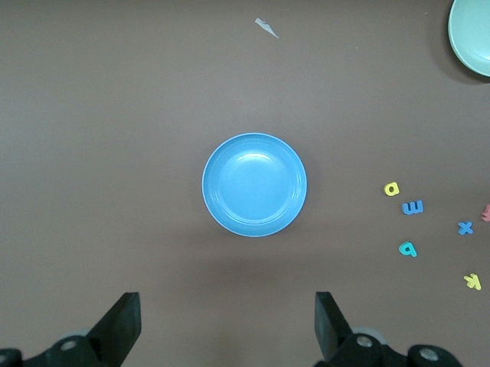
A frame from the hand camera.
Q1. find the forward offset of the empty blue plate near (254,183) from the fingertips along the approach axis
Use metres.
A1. 0.418m.

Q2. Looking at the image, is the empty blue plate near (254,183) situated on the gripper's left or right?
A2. Right.

